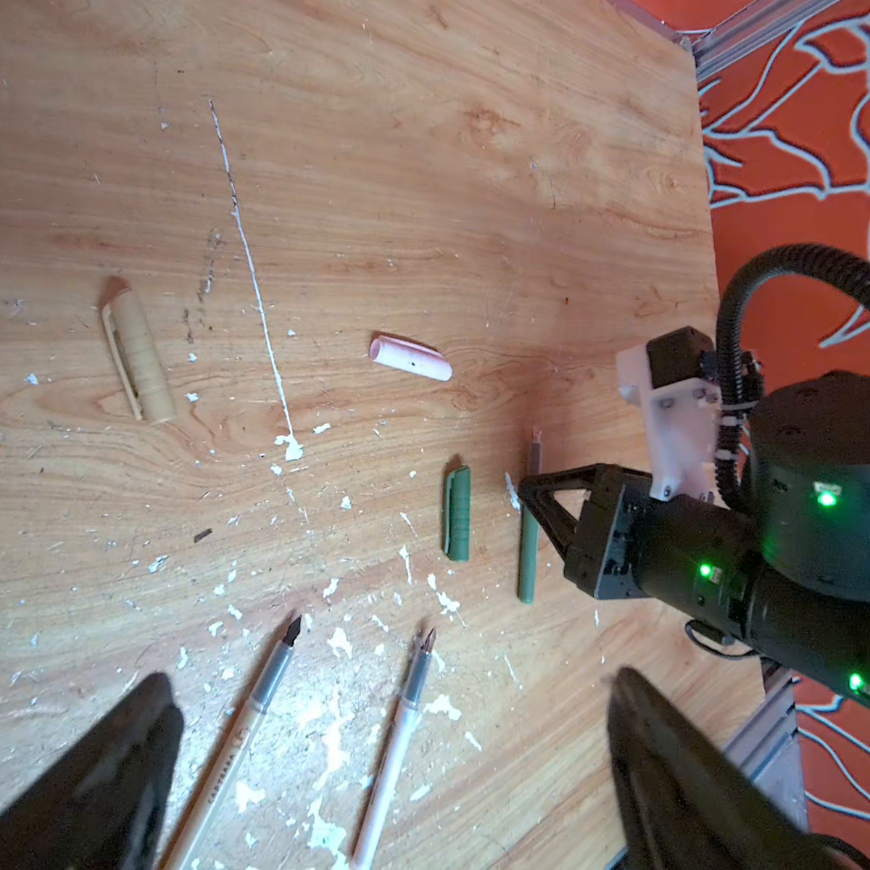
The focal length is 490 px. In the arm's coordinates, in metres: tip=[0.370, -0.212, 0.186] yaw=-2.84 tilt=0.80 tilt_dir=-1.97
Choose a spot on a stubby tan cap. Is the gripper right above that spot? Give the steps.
Stubby tan cap: at (138, 354)
Where the gripper would land: (184, 568)
Gap right in the image ≈ -0.025 m
Gap up in the image ≈ 0.094 m
Image right, in the arm's axes = (cos(yaw), sin(yaw)) = (cos(-2.84), sin(-2.84)) = (-0.955, -0.297)
Image up, in the arm's axes = (-sin(yaw), cos(yaw)) = (0.297, -0.955)
Move = gap right · image right + gap up · image up = -0.025 · (-0.955, -0.297) + 0.094 · (0.297, -0.955) = (0.052, -0.082) m
New position = tip + move = (0.370, -0.212) + (0.052, -0.082) = (0.422, -0.294) m
Length of the move = √(0.052² + (-0.082)²) = 0.097 m
Lined up (within 0.02 m)? 0.097 ≥ 0.02, so no
